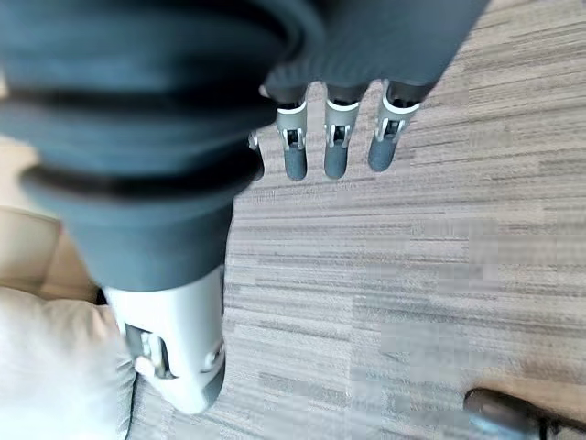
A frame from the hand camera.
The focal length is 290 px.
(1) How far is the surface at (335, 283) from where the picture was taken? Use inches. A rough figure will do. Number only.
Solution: 26
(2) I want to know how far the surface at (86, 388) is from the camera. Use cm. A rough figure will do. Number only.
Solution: 72
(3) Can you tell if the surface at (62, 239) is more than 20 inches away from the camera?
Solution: Yes
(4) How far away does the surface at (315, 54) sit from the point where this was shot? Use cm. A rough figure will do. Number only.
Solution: 6
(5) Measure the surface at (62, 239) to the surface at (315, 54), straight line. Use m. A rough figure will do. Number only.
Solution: 1.01
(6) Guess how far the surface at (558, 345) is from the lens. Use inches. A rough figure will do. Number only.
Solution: 19
